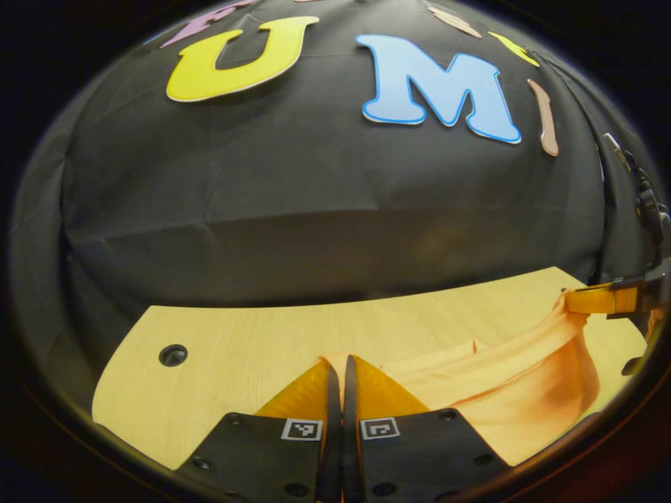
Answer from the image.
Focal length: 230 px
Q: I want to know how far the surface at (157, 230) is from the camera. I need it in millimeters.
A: roughly 327 millimeters
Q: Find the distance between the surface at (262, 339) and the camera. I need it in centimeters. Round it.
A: roughly 30 centimeters
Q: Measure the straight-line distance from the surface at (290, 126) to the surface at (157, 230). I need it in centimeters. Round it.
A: roughly 32 centimeters
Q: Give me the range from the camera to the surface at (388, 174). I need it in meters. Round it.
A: roughly 0.33 meters
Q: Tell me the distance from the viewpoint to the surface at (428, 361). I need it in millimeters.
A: roughly 239 millimeters
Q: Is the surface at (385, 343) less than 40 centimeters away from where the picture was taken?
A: yes
